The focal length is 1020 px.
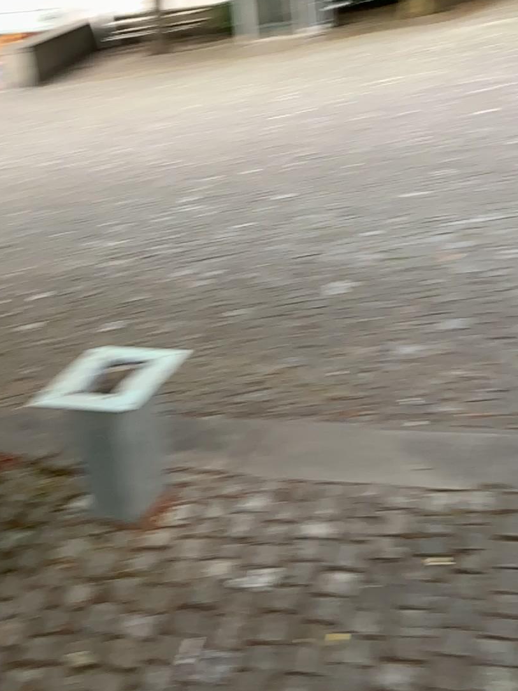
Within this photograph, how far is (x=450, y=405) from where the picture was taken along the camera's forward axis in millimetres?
3689

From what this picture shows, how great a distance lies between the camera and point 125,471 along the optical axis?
2.87 m

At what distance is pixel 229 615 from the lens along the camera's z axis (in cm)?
249

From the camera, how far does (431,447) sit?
318 cm

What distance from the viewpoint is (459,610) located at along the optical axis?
2417mm

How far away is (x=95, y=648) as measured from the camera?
2.43 meters

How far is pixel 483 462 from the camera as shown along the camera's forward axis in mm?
3028

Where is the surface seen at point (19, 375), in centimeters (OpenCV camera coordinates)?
(-114, 15, 482)

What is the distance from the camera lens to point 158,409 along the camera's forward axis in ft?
9.52

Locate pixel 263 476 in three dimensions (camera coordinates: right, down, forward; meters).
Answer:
(0.01, 0.39, 3.11)

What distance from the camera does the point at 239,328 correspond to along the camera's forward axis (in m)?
4.83
